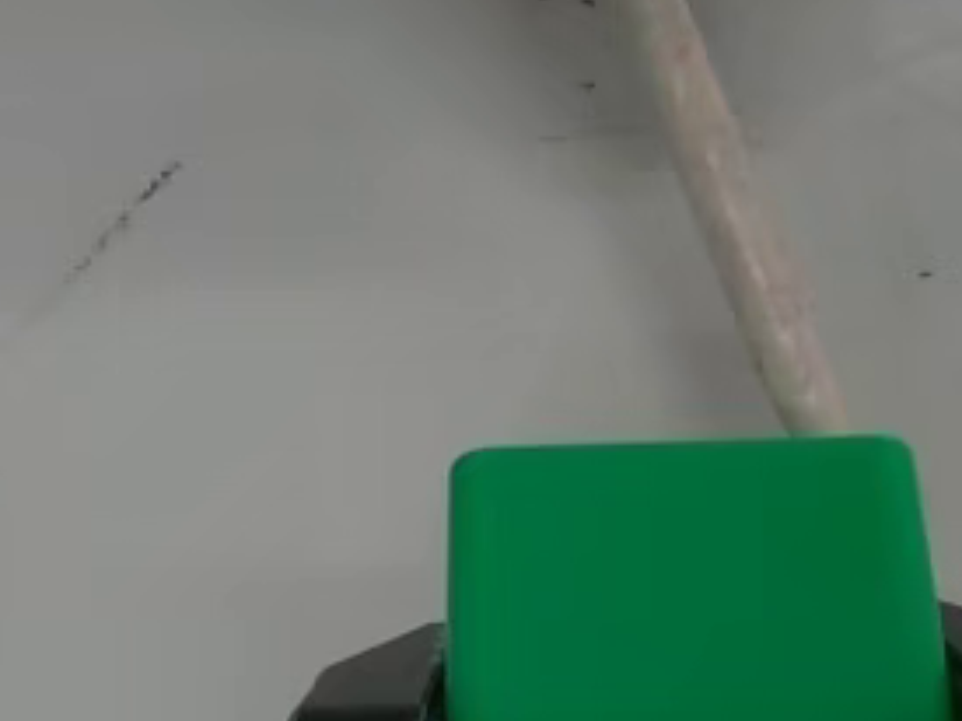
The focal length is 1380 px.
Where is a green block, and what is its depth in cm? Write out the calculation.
Pixel: (697, 694)
Opposite edges: (449, 718), (945, 697)
Apparent size = √((945 − 449)² + (718 − 697)²) = 496 px
Actual size ≈ 2.7 cm
Depth = focal length × actual size / apparent size = 1380 × 2.7 / 496 = 7.5 cm
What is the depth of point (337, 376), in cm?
11.6
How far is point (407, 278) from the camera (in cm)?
12.1
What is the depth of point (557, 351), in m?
0.12
